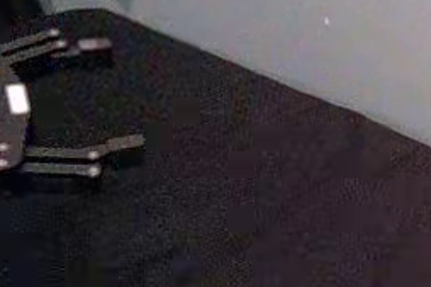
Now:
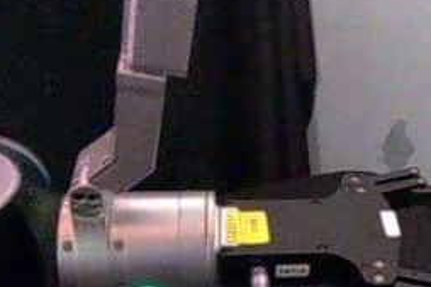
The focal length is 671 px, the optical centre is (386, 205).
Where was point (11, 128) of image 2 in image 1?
out of view
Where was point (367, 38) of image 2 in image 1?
out of view
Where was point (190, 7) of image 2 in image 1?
out of view
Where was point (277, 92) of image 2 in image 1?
out of view
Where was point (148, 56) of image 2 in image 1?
out of view
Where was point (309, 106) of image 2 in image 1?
out of view
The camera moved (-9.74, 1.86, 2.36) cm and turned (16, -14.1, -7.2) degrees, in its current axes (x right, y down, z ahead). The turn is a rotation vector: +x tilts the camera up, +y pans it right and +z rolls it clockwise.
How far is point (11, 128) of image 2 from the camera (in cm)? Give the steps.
Same point in image 1: out of view, so can't triangulate
Depth: about 85.7 cm
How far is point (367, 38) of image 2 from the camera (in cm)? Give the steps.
Same point in image 1: out of view, so can't triangulate
Depth: about 85.3 cm
